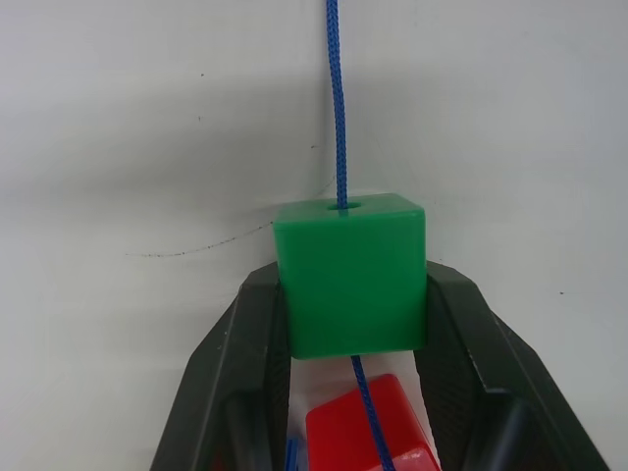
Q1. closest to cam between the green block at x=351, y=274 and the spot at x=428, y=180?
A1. The green block at x=351, y=274

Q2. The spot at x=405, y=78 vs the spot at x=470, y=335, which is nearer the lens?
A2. The spot at x=470, y=335

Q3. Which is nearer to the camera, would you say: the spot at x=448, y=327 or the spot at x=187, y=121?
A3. The spot at x=448, y=327

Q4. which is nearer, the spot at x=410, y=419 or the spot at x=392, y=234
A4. The spot at x=392, y=234

